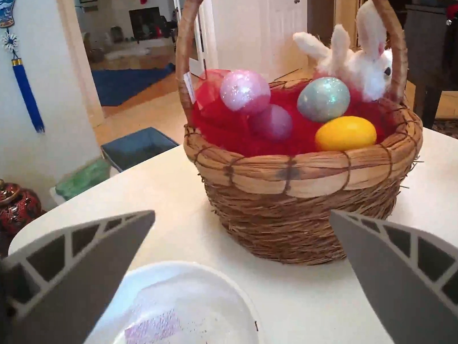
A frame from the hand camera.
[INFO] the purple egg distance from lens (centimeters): 25.9
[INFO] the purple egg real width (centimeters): 3.5
